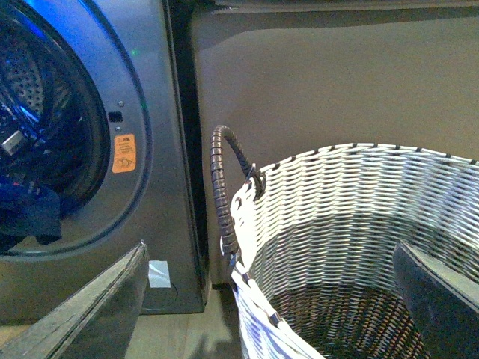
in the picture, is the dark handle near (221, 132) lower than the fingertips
No
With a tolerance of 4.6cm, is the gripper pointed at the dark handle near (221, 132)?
Yes
